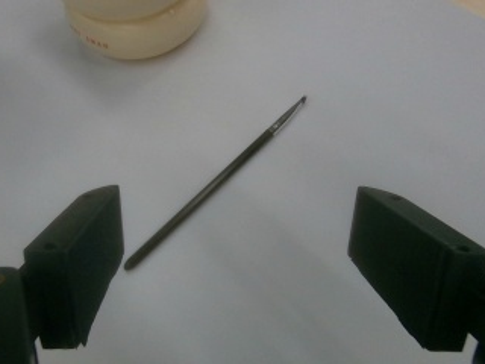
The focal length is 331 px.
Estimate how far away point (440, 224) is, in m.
0.074
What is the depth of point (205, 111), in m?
0.219
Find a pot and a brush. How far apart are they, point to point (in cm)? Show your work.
Pot: at (136, 24), depth ~ 21.2 cm
Brush: at (219, 182), depth ~ 19.6 cm
Offset across the image ~ 11.5 cm
Depth offset = 21.2 - 19.6 = 1.6 cm
Straight-line distance = sqrt(offset across the image**2 + depth offset**2) = sqrt(11.5**2 + 1.6**2) = 11.6 cm
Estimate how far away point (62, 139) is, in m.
0.216
